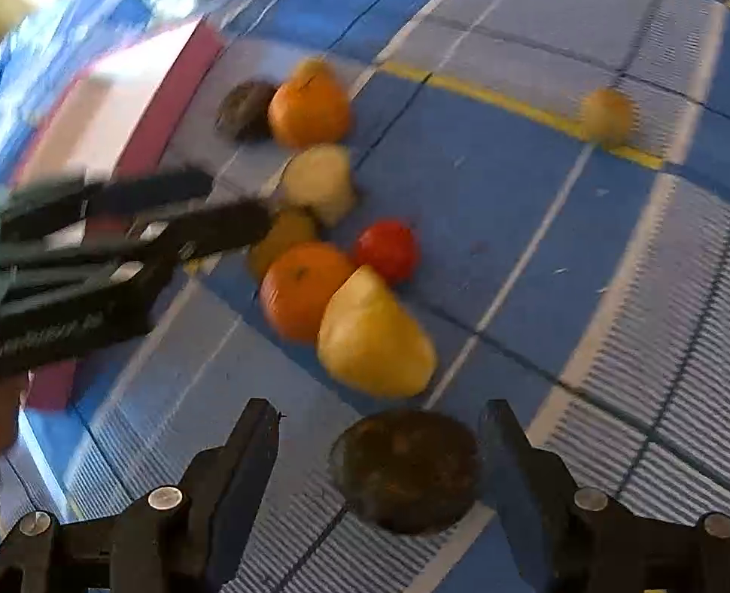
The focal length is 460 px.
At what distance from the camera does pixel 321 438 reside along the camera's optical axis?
0.581ft

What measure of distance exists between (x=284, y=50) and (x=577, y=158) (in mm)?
209

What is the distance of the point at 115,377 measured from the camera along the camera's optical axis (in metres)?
0.22

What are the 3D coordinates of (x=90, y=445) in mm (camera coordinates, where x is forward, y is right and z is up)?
(213, -151, -82)

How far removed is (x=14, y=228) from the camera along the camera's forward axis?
15.0cm

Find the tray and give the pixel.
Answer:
[138,112]

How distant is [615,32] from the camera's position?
20.1 cm

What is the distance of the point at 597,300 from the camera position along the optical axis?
16.1cm

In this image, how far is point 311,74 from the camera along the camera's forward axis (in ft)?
0.72

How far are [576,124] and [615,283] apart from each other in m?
0.08

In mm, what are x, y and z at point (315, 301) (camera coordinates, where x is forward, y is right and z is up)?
(166, -18, -2)

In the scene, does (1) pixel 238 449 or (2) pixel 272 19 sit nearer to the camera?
(1) pixel 238 449

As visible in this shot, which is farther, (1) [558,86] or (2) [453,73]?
(2) [453,73]

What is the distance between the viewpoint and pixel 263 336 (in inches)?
8.04

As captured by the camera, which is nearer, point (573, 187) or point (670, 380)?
point (670, 380)

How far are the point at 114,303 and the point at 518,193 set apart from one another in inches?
6.36

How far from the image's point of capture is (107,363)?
0.23 m

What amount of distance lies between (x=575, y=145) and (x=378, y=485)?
0.17 meters

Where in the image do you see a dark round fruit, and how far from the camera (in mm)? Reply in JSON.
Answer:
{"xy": [404, 469], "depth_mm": 131}
